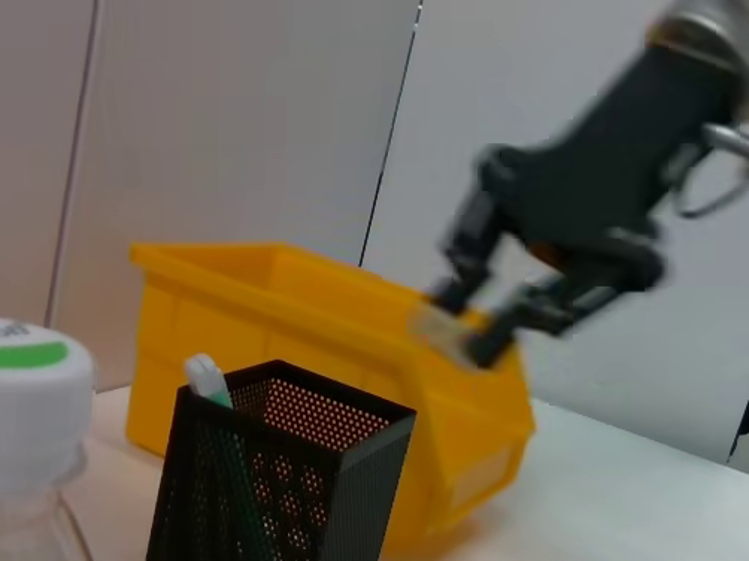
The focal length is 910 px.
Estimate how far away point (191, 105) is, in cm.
61.9
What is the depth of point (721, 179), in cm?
81.5
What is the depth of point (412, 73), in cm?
91.2
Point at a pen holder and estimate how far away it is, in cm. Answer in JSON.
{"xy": [279, 484], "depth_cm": 33.2}
